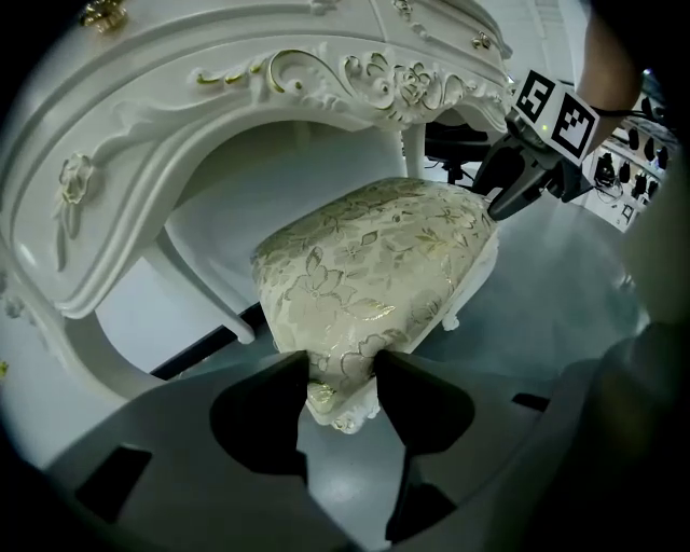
The stool at <367, 259> lies at roughly 4.9 in from the camera.
The spot at pixel <418, 157> lies at roughly 22.0 in from the camera.
The spot at pixel <284, 203> is at a depth of 19.7 in.
The depth of the spot at pixel <329, 197> is 22.4 in.
From the viewpoint of this photo, the spot at pixel <435, 159> is 26.2 in away.
The estimated depth of the spot at pixel <250, 226> from the camera is 19.0 in.
Of the spot at pixel <337, 153> and the spot at pixel <360, 240>, the more remote from the camera is the spot at pixel <337, 153>.
The segment joining the stool at <367, 259> and the spot at pixel <418, 157> has a length of 27.3 in.
